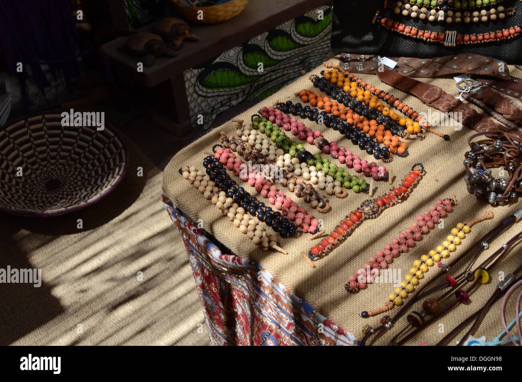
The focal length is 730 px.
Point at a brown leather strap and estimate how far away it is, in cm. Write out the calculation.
Position in the image: (430, 66)
Edges: (341, 59), (508, 69)
Apparent size = √((508 - 341)² + (69 - 59)²) = 167 px
Actual size ≈ 26.6 cm
Depth = focal length × actual size / apparent size = 730 × 26.6 / 167 = 116.3 cm
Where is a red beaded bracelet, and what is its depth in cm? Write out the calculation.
Position in the image: (367, 213)
Edges: (309, 256), (424, 170)
Apparent size = √((424 - 309)² + (256 - 170)²) = 144 px
Actual size ≈ 19.5 cm
Depth = focal length × actual size / apparent size = 730 × 19.5 / 144 = 98.9 cm
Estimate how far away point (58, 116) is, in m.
1.513
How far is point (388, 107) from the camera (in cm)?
112.9
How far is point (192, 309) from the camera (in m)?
1.344
